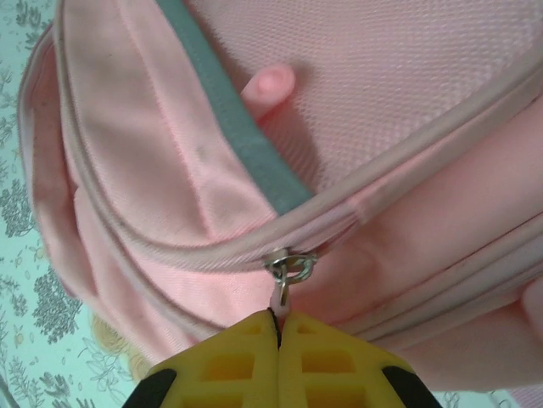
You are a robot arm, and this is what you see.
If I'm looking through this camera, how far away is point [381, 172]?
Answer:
about 8.5 centimetres
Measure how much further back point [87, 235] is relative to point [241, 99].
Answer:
about 4.9 centimetres
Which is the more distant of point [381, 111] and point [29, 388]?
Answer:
point [29, 388]
